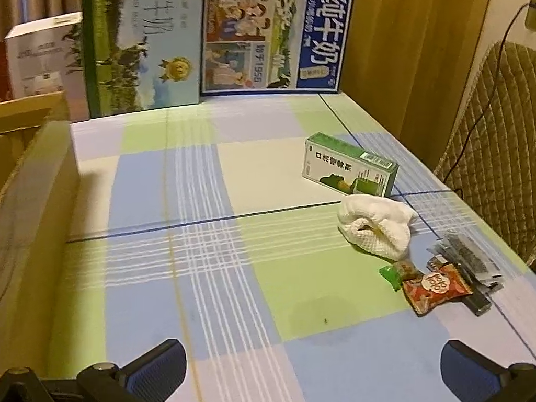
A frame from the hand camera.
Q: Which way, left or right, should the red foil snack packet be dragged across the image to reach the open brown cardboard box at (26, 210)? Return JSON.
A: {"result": "left"}
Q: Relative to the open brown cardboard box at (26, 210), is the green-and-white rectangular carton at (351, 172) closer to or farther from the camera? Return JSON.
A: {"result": "farther"}
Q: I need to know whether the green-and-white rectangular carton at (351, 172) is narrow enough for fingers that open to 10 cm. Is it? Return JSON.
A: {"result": true}
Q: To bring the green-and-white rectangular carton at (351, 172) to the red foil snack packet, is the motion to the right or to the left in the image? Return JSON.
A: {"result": "right"}
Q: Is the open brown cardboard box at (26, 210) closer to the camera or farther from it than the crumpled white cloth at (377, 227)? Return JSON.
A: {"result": "closer"}
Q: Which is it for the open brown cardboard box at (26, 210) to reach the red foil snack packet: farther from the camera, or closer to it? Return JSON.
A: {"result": "farther"}
